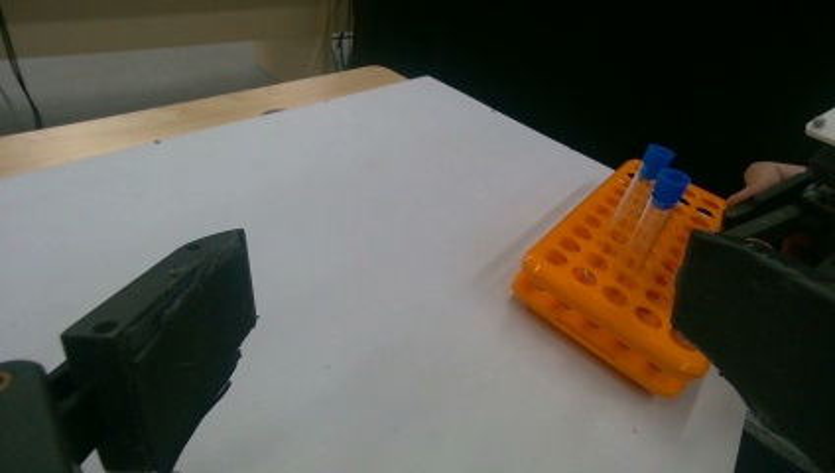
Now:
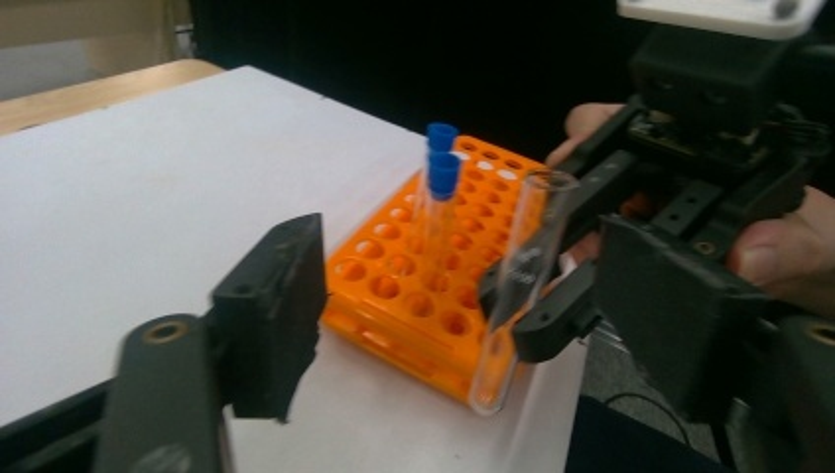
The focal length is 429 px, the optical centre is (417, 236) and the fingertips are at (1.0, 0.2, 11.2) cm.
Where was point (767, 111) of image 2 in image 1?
out of view
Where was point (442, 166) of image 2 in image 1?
[671, 179]
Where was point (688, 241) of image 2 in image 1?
out of view
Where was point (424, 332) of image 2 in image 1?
[621, 317]
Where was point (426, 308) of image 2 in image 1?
[621, 299]
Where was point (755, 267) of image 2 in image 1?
out of view
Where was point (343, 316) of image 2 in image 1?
[545, 292]
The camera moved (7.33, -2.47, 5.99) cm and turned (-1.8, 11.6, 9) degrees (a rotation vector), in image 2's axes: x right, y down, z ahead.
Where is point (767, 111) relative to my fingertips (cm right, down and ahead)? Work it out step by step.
Same point in image 1: out of view, so can't triangulate
Depth ≈ 14.1 cm
Right of the camera = (x - centre x) * depth / focal length = (767 - 417) * 14.1 / 429 = 11.5 cm
Down from the camera = (y - centre y) * depth / focal length = (111 - 236) * 14.1 / 429 = -4.1 cm
Offset = (right, down, depth) - fingertips = (11.5, -4.1, 14.1) - (1.0, 0.2, 11.2) = (10.5, -4.3, 2.9) cm
If I closed now, would that point be between the fingertips? no
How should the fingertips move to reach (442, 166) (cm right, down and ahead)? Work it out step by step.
Same point in image 1: (671, 179)
Lens distortion: small
With the camera's turn undone = (671, 179) rotated by (1.8, -11.6, -9) degrees = (555, 141)
Shift in x = 555 - 442 = 113 px
Pixels from centre = 555 - 417 = 138 px
Depth = (focal length * move right - pixels from centre * move ahead) / shift = (429 * 7.33 - 138 * 5.99) / 113 = (3144.57 - 826.62) / 113 = 2317.95 / 113 = 20.5 cm
Right of the camera = (x - centre x) * depth / focal length = (442 - 417) * 20.5 / 429 = 1.2 cm
Down from the camera = (y - centre y) * depth / focal length = (166 - 236) * 20.5 / 429 = -3.3 cm
Offset = (right, down, depth) - fingertips = (1.2, -3.3, 20.5) - (1.0, 0.2, 11.2) = (0.2, -3.5, 9.3) cm
If I closed now, would that point be between the fingertips? no
